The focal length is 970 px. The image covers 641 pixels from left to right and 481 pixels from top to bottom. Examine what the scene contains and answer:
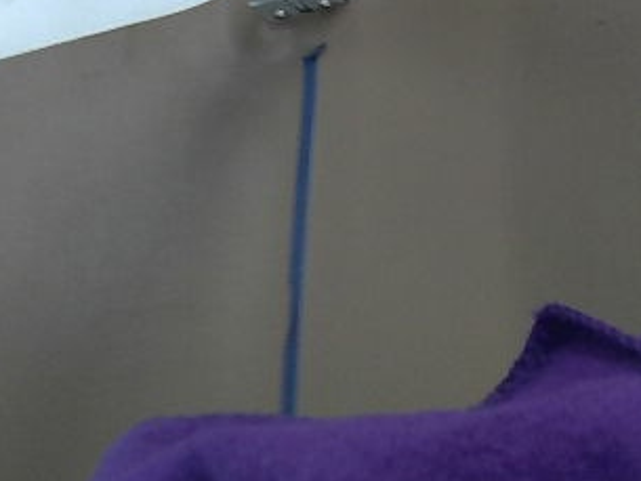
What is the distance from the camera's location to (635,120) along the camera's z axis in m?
0.477

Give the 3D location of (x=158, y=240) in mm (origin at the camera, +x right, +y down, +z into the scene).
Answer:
(-101, -1, 630)

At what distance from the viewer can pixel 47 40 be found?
0.925 metres

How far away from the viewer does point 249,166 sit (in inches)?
23.93

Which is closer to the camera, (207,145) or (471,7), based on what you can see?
(471,7)

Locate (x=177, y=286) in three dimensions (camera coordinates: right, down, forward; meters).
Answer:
(-0.086, 0.028, 0.610)

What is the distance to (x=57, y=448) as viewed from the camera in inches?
24.59

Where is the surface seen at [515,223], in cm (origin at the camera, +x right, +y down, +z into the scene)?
(10.1, -0.9, 49.7)

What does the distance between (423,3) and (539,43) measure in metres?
0.084

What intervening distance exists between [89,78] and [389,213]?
0.930 ft

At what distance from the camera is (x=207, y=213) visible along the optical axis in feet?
2.019

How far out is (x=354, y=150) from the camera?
1.862 ft

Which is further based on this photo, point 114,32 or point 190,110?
point 114,32

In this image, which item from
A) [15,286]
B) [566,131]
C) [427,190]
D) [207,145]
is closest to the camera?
[566,131]

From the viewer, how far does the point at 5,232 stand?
2.336ft

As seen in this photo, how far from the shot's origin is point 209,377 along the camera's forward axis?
578mm

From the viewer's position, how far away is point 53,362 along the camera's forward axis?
649mm

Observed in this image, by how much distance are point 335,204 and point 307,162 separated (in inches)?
1.41

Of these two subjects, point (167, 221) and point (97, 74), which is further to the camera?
point (97, 74)

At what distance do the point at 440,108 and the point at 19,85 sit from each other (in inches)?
14.25

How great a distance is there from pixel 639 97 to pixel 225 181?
0.858 ft

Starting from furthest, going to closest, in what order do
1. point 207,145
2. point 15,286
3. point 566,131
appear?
1. point 15,286
2. point 207,145
3. point 566,131

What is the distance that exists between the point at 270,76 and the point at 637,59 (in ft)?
0.779
